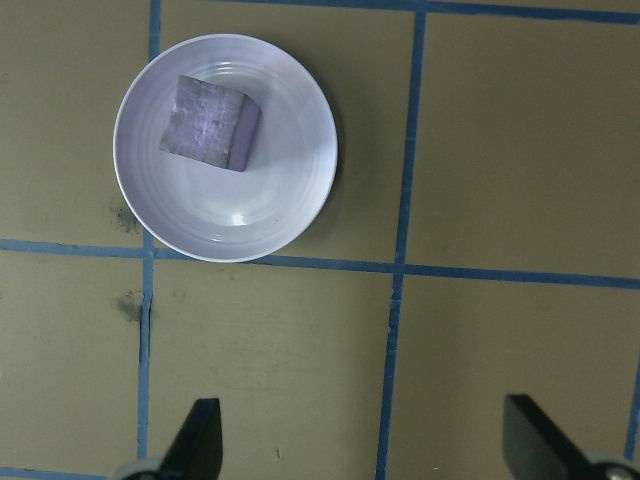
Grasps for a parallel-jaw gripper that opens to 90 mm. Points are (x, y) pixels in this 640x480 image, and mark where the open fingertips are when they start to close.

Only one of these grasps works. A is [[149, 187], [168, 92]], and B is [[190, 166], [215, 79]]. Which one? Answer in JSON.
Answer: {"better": "B", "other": "slips"}

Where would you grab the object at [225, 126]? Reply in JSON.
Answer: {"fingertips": [[167, 113], [261, 141]]}

